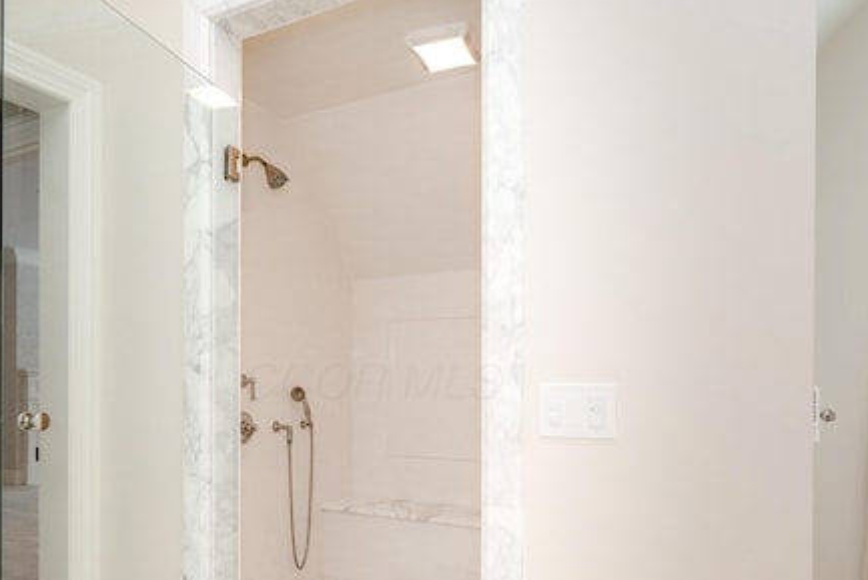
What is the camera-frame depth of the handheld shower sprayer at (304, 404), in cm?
343.4
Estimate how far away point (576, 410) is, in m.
1.42
